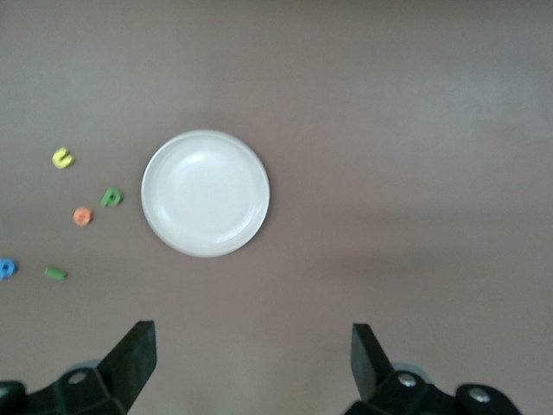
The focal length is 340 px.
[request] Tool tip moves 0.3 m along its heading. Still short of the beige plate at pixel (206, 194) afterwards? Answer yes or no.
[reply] Yes
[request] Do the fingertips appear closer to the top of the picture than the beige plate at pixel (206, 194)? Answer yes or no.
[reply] No.
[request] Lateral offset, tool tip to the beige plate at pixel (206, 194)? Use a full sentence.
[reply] Relative to the jaws, the side-to-side position of the beige plate at pixel (206, 194) is 0.103 m to the left.
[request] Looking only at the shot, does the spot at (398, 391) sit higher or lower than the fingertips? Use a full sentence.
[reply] The spot at (398, 391) is lower in the shot.
